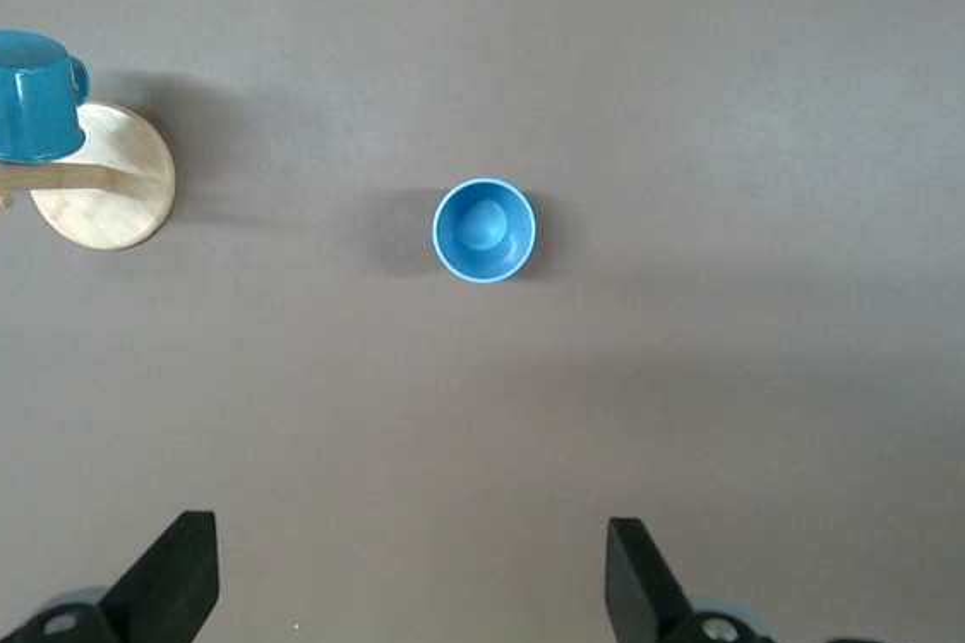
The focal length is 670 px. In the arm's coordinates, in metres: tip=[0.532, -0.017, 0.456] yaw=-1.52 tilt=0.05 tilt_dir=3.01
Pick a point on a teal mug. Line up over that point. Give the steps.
Teal mug: pixel (23, 93)
Spot straight below the gripper: (448, 302)
Gap right in the image: about -0.281 m
Gap up in the image: about 0.168 m
Image right, in the arm's axes = (cos(yaw), sin(yaw)) = (cos(-1.52), sin(-1.52)) = (0.051, -0.999)
Image up, in the arm's axes = (-sin(yaw), cos(yaw)) = (0.999, 0.051)
Move = gap right * image right + gap up * image up = -0.281 * (0.051, -0.999) + 0.168 * (0.999, 0.051) = (0.154, 0.289) m
Target = tip + move = (0.532, -0.017) + (0.154, 0.289) = (0.686, 0.272) m
Distance to move = sqrt(0.154^2 + 0.289^2) = 0.327 m
Already lined up (within 0.02 m)? 0.327 >= 0.02, so no
